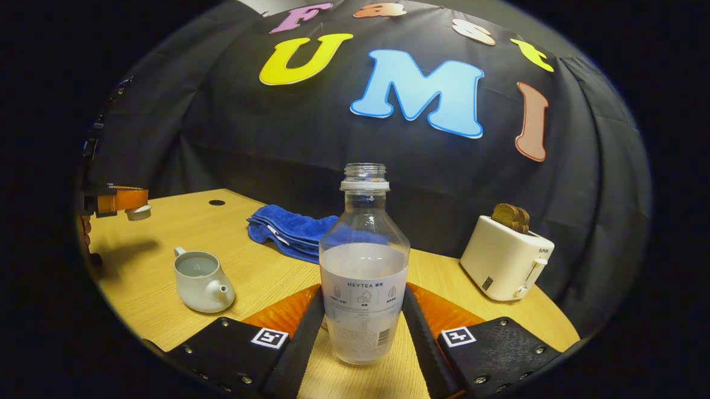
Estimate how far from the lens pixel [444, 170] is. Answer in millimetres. 418 millimeters.
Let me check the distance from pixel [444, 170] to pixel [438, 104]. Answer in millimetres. 194 millimeters.
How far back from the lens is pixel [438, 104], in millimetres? 397 millimeters.
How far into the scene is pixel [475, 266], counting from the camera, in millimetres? 327 millimeters.
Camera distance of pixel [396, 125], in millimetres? 428 millimeters.
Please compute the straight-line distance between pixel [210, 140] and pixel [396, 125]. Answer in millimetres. 682 millimeters.
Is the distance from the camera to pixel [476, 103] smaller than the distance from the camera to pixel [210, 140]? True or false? True.
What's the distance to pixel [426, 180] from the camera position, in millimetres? 432 millimeters.
